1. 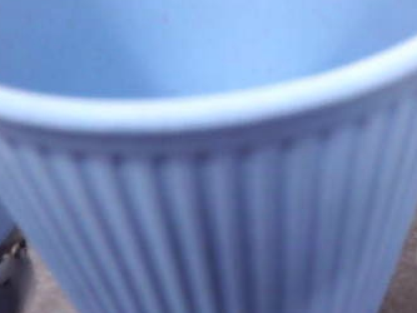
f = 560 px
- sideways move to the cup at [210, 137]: 0.002 m to the left.
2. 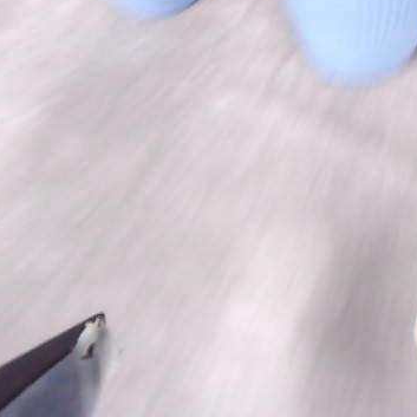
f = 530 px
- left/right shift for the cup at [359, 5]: 0.031 m to the right.
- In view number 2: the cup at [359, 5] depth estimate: 0.177 m.
